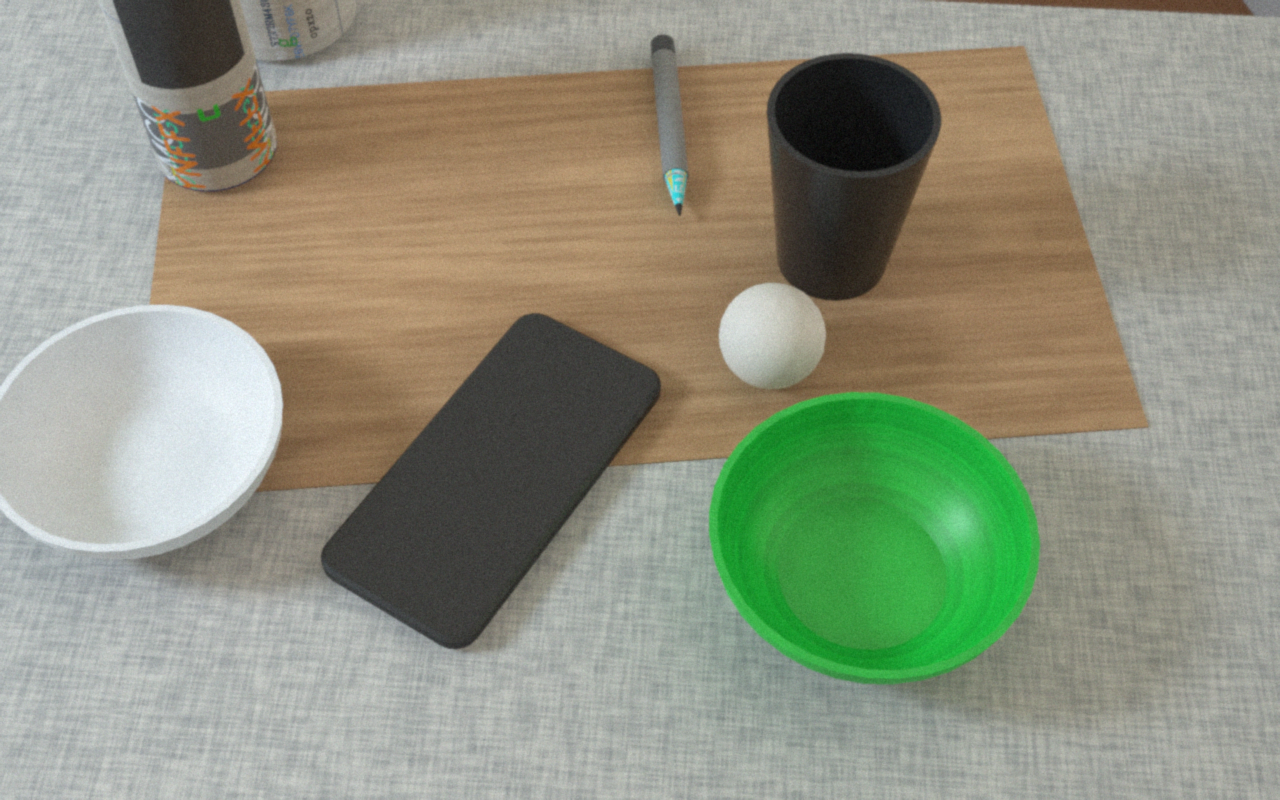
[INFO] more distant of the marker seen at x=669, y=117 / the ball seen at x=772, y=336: The marker.
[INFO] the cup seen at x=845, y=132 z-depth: 0.638 meters.
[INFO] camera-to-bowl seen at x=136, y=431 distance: 0.609 meters.
